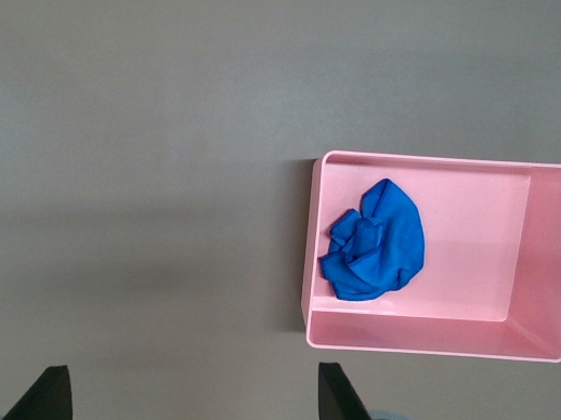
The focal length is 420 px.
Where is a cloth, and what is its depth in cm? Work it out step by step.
Location: (375, 256)
Edges: (334, 290), (416, 208)
Size in pixels = sqrt((416 - 334)^2 + (290 - 208)^2) = 116 px
True size ≈ 16.2 cm
Distance = focal length * true size / size in pixels = 420 * 16.2 / 116 = 58.7 cm
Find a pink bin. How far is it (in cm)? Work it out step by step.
Location: (487, 292)
Edges: (432, 353), (444, 159)
Size in pixels = sqrt((444 - 432)^2 + (353 - 159)^2) = 194 px
True size ≈ 25.6 cm
Distance = focal length * true size / size in pixels = 420 * 25.6 / 194 = 55.4 cm
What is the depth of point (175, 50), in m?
0.570
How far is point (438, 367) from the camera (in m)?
0.626
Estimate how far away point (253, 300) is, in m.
0.619
